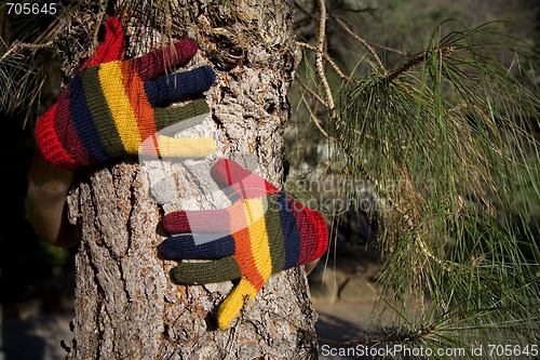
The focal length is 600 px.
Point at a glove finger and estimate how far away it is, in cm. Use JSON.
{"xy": [197, 247], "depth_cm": 68.0}
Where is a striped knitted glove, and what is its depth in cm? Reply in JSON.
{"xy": [124, 106], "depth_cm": 67.5}
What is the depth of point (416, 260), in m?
0.760
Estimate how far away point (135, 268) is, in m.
0.690
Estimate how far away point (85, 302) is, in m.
0.726
